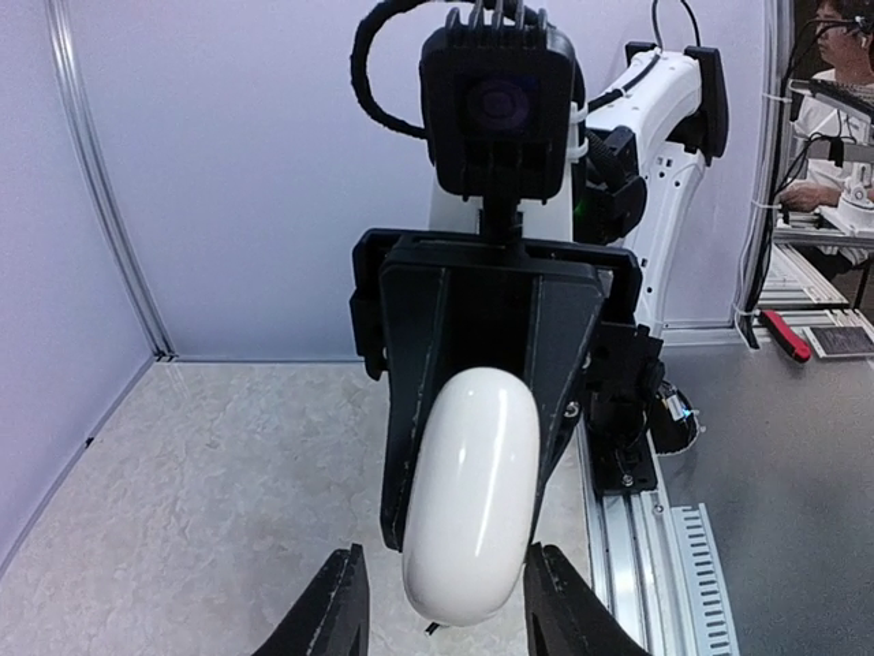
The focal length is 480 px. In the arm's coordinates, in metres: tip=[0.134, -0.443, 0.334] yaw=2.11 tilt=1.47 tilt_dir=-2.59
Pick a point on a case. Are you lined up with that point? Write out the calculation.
Case: pixel (471, 499)
Spot straight below the gripper: (444, 567)
Offset right in the image ≈ 0.008 m
Offset up in the image ≈ 0.000 m
Image right, in the arm's axes = (cos(yaw), sin(yaw)) = (cos(2.11), sin(2.11)) = (-0.513, 0.858)
Image up, in the arm's axes = (-sin(yaw), cos(yaw)) = (-0.858, -0.513)
Move = offset right × image right + offset up × image up = 0.008 × (-0.513, 0.858) + 0.000 × (-0.858, -0.513) = (-0.004, 0.007) m
Goal = tip + move = (0.134, -0.443) + (-0.004, 0.007) = (0.130, -0.436) m
Length of the move = √((-0.004)² + 0.007²) = 0.008 m
Lined up (within 0.02 m)? 0.008 < 0.02, so yes
